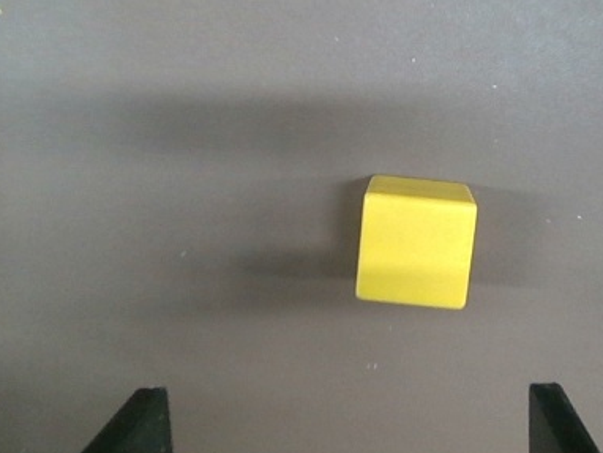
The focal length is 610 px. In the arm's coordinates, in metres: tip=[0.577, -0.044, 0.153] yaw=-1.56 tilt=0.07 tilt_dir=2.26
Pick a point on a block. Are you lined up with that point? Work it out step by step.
Block: at (419, 240)
Spot straight below the gripper: (377, 269)
Offset right in the picture ≈ 0.018 m
Offset up in the picture ≈ 0.013 m
Picture right, in the arm's axes = (cos(yaw), sin(yaw)) = (cos(-1.56), sin(-1.56)) = (0.011, -1.000)
Picture up, in the arm's axes = (-sin(yaw), cos(yaw)) = (1.000, 0.011)
Move = offset right × picture right + offset up × picture up = 0.018 × (0.011, -1.000) + 0.013 × (1.000, 0.011) = (0.013, -0.018) m
Goal = tip + move = (0.577, -0.044) + (0.013, -0.018) = (0.590, -0.062) m
Length of the move = √(0.013² + (-0.018)²) = 0.022 m
Lined up (within 0.02 m)? 0.022 ≥ 0.02, so no
